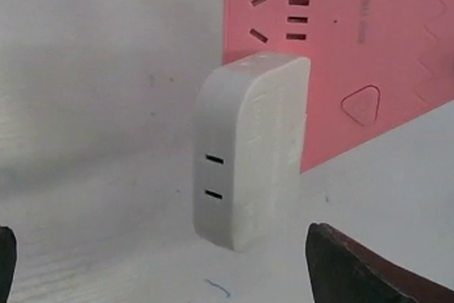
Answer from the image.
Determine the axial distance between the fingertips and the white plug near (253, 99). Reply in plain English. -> 1.4 in more.
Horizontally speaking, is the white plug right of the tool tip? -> Yes.
